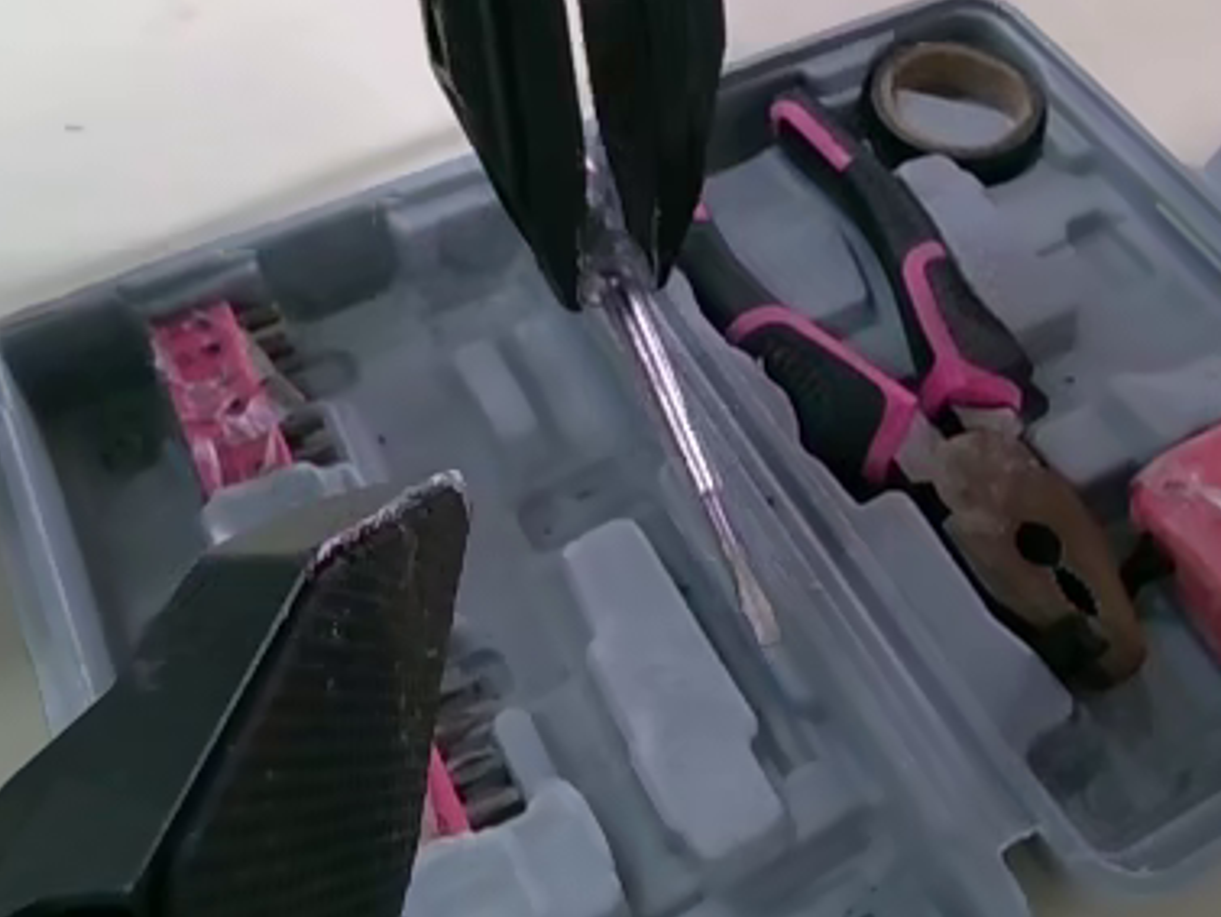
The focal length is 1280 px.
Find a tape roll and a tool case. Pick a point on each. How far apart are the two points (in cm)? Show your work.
Tape roll: pixel (966, 105), depth: about 31.1 cm
Tool case: pixel (743, 915), depth: about 19.7 cm
Gap in the image plane: about 16.1 cm
Depth gap = 31.1 - 19.7 = 11.4 cm
Distance = sqrt(gap in the image plane^2 + depth gap^2) = sqrt(16.1^2 + 11.4^2) = 19.7 cm
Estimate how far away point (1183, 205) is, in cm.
28.4
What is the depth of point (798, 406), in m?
0.25
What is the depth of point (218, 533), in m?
0.21
